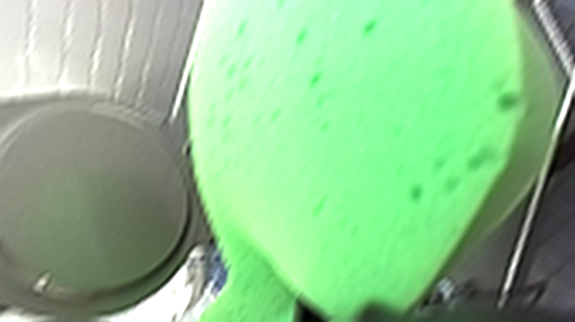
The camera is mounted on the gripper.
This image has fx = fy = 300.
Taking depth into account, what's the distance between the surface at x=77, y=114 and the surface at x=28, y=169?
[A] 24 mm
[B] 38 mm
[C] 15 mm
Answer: B
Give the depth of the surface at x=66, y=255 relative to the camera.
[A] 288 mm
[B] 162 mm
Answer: B
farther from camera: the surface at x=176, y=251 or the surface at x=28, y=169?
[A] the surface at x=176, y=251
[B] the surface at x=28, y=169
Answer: A
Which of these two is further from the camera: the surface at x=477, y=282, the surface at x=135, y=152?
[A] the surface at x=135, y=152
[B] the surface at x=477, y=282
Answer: B
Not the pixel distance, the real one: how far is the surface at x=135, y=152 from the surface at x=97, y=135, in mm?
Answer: 23 mm
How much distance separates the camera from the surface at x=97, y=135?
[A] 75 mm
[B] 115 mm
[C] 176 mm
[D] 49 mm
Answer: C
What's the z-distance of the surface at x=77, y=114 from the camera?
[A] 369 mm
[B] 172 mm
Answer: B
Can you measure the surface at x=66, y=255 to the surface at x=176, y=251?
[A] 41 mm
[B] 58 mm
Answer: B
